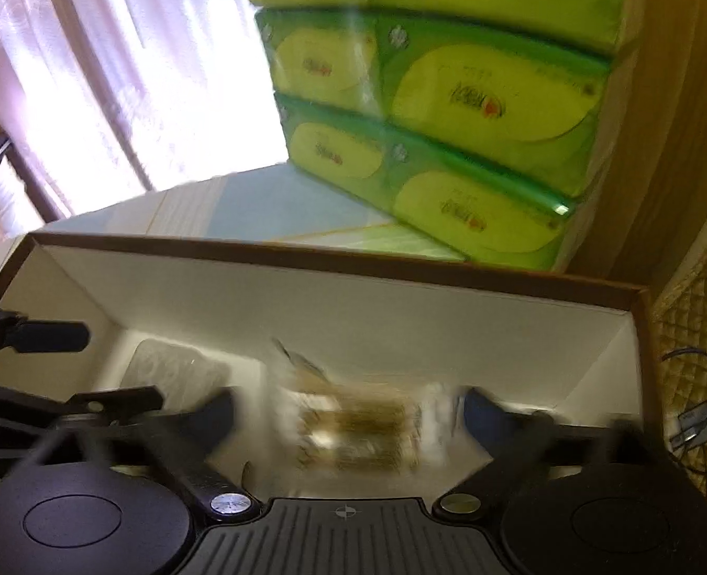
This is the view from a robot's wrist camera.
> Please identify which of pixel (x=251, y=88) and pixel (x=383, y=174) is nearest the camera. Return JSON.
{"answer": "pixel (x=383, y=174)"}
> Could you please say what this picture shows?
It shows a black gripper above an open, white-lined compartment with a few items inside, with packages stacked behind it.
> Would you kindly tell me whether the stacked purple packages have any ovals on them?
The stacked packages are green rather than purple, and they do have yellow ovals on them.
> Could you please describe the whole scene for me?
A black gripper is positioned over an open compartment with a white interior and a brown rim, which holds a blurry clear packet with golden-brown contents and a translucent item at the left. Behind it, green and yellow packages are stacked on a light patterned surface. Bright light comes through a pale curtain at the upper left.
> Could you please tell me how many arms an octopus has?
Eight arms
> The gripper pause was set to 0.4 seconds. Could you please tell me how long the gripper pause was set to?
0.4 seconds
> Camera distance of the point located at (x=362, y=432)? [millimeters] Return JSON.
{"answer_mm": 121}
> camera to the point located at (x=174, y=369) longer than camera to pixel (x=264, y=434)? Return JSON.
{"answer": true}
